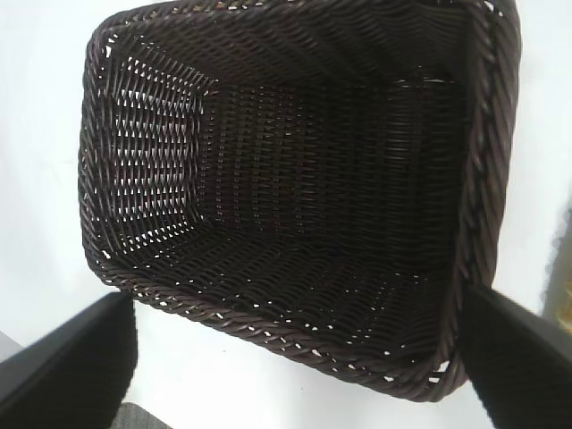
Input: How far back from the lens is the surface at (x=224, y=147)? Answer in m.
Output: 0.378 m
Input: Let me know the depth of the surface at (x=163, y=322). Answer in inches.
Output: 16.4 in
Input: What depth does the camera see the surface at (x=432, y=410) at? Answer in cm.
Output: 29.8 cm
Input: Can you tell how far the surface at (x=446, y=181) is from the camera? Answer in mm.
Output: 290 mm
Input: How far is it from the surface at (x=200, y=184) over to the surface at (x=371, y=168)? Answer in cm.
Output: 15.0 cm
